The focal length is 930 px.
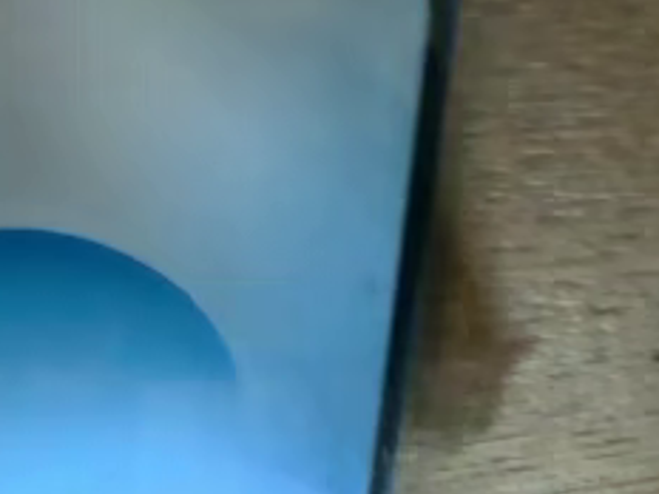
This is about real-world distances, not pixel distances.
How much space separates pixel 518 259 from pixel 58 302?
0.160ft

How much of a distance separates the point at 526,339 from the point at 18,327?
0.06m

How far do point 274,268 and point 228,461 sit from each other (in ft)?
0.07

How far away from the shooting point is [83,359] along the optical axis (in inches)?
3.39

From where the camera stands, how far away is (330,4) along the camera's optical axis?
0.08 metres

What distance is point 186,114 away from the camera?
3.09 inches

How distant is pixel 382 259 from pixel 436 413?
27mm

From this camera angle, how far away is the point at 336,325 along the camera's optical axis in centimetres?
9.2

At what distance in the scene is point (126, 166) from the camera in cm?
7.9

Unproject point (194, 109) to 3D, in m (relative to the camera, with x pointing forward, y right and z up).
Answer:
(0.078, -0.012, 0.012)

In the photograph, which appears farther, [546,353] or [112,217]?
[546,353]

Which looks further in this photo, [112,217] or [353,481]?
[353,481]

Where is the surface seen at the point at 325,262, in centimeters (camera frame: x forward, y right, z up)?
(8.8, -0.1, -0.1)

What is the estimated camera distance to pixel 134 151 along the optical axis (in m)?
0.08

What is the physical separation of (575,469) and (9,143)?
0.08 m

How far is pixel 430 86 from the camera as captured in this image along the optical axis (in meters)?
0.09

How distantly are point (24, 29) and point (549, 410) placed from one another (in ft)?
0.24

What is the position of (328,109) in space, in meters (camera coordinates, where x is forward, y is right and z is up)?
(0.081, 0.000, 0.012)

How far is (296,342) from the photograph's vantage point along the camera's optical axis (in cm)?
9.1

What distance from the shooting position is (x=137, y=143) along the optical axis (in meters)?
0.08
